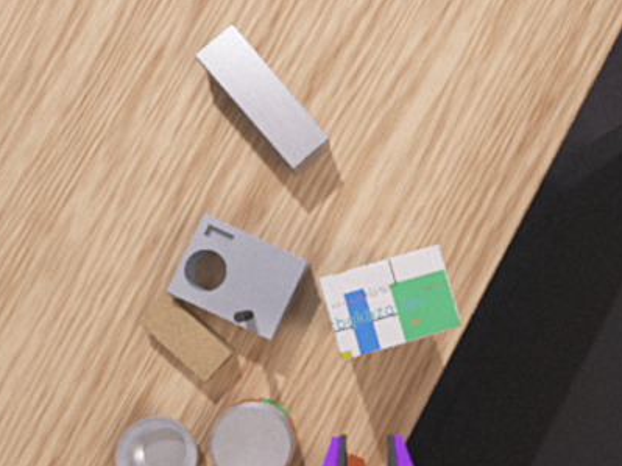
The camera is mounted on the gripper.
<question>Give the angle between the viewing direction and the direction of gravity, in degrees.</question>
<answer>7</answer>
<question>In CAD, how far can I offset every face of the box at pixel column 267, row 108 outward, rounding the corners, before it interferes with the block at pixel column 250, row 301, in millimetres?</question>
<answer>78</answer>
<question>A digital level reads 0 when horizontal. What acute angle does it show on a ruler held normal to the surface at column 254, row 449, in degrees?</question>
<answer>90</answer>
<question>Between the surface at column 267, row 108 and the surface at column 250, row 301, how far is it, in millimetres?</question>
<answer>195</answer>
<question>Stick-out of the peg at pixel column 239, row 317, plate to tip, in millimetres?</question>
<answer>52</answer>
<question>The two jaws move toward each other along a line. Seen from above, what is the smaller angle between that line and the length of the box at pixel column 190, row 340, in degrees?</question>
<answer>43</answer>
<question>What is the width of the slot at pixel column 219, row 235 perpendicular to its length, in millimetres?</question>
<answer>12</answer>
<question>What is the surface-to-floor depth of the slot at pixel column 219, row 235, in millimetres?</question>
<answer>7</answer>
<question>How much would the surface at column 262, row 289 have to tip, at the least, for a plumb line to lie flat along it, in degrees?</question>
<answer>90</answer>
